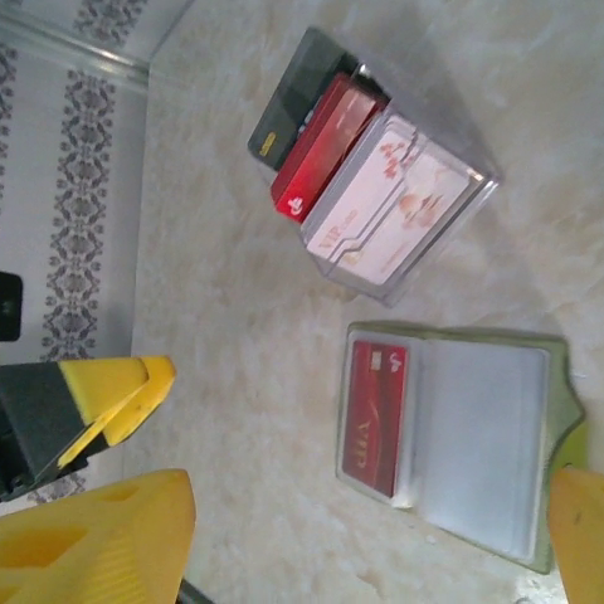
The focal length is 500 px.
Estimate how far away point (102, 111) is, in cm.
79.2
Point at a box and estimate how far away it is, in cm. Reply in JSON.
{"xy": [381, 201], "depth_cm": 26.8}
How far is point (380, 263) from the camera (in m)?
0.293
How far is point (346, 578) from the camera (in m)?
0.322
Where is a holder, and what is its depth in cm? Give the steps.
Position in the image: (482, 434)
Edges: (452, 532), (474, 329)
Size in the image = √((474 - 452)² + (532 - 329)²) = 204 px
Physical size ≈ 10.6 cm
Depth = focal length · physical size / size in the image = 500 · 10.6 / 204 = 26.0 cm
